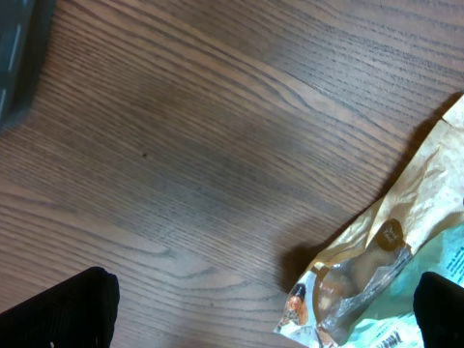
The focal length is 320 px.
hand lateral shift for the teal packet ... 13 cm to the right
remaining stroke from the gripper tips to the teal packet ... 8 cm
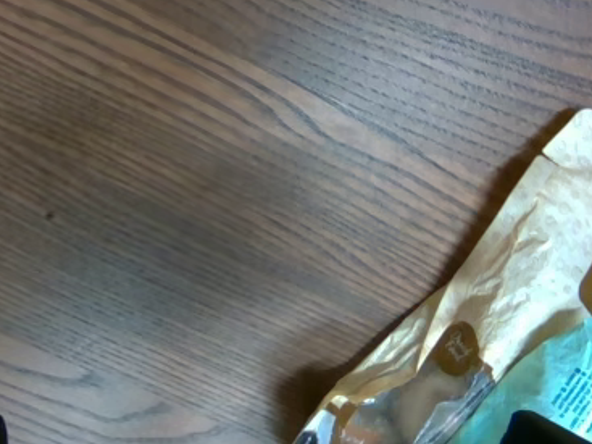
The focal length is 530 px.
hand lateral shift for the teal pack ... 13 cm to the right
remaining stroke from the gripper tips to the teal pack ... 9 cm
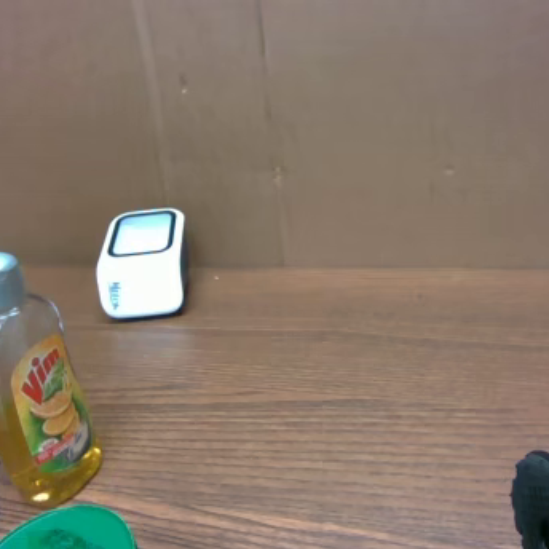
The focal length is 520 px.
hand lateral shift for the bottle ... 14 cm to the left
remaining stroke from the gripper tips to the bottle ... 18 cm
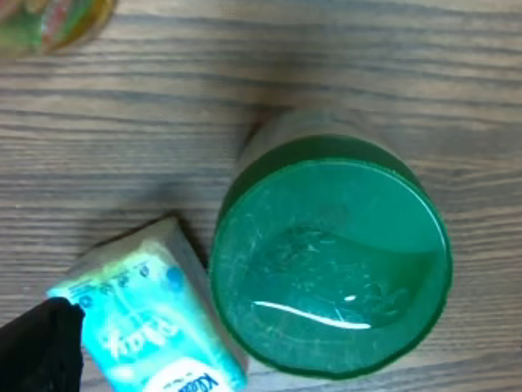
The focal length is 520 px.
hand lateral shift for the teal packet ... 6 cm to the left
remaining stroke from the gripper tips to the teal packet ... 8 cm
